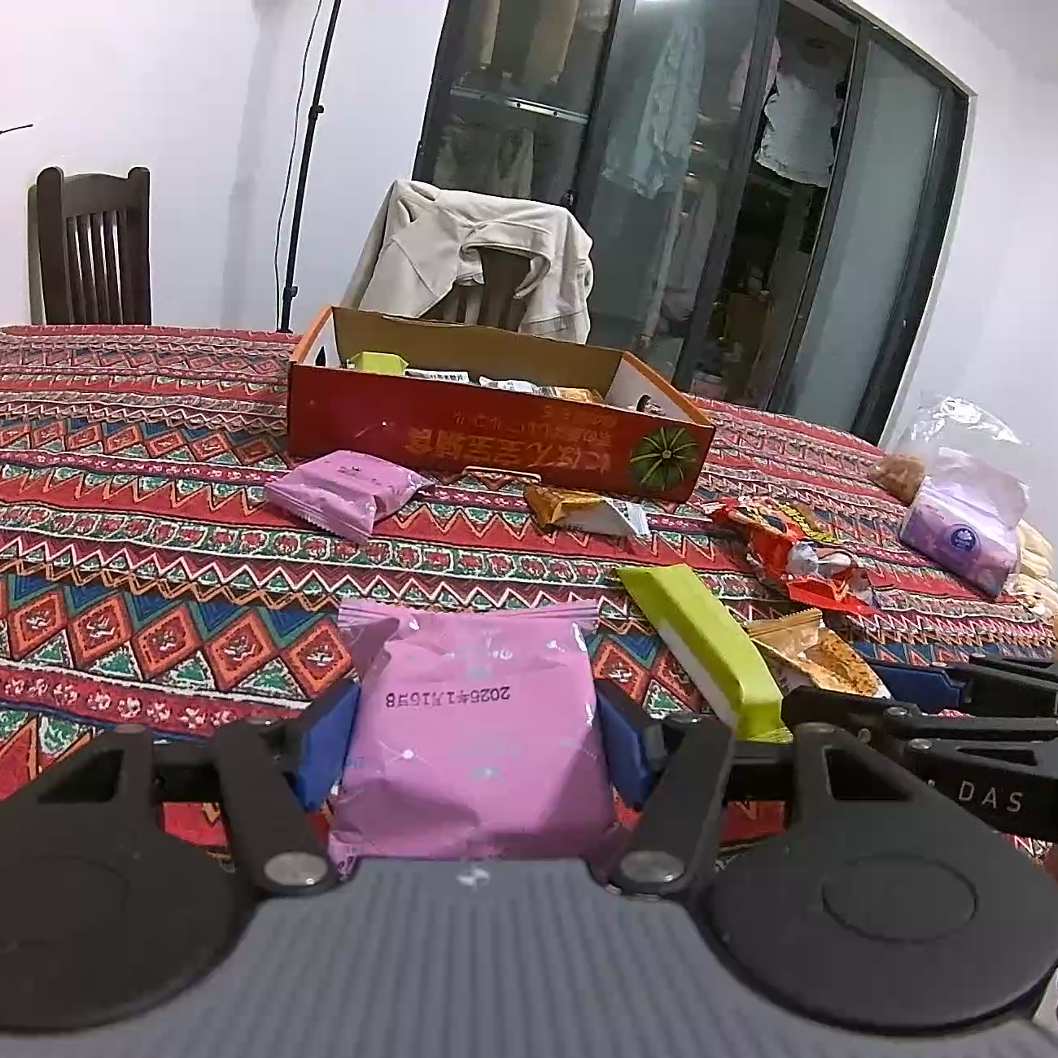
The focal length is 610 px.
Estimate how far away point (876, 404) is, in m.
2.309
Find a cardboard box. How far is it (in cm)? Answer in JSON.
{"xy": [429, 424], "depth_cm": 41.3}
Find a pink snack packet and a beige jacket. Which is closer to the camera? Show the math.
Pink snack packet: pixel (474, 754), depth ≈ 12.0 cm
Beige jacket: pixel (429, 233), depth ≈ 120.2 cm
Compare the depths: 12.0 < 120.2
Answer: pink snack packet
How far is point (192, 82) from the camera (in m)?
1.014
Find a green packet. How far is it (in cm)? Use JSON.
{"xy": [705, 637], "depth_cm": 28.6}
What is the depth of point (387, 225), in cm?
119.6
